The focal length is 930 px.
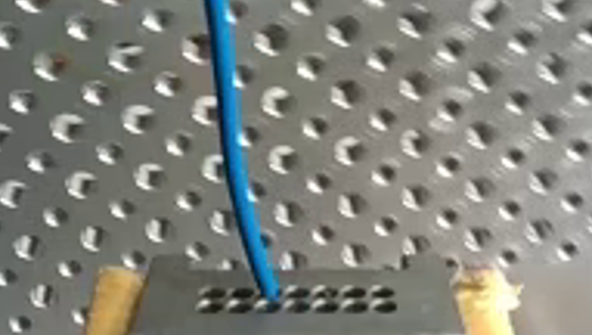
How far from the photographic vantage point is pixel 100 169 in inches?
10.70

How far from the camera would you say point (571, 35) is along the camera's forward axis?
0.864 ft

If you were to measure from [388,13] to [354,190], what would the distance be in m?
0.06

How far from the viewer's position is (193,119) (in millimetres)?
266

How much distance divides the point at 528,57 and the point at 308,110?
0.06m

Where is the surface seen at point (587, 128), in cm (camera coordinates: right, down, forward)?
(8.8, -1.2, 28.2)

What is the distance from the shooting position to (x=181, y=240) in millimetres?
288

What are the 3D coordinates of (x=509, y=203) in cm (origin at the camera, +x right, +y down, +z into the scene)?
(6.8, 1.1, 29.6)

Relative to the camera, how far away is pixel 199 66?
25.6cm

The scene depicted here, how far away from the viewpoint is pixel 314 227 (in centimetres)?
29.1

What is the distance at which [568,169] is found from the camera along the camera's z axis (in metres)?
0.29

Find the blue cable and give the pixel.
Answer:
(212, 29)

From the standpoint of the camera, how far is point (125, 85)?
0.26 metres

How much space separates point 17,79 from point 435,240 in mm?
137
